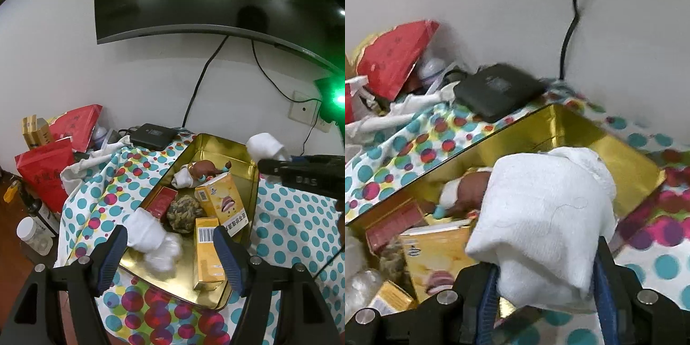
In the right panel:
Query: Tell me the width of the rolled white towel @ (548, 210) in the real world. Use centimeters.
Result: About 4.6 cm across.
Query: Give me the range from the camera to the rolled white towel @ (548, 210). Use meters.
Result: That's 0.097 m.
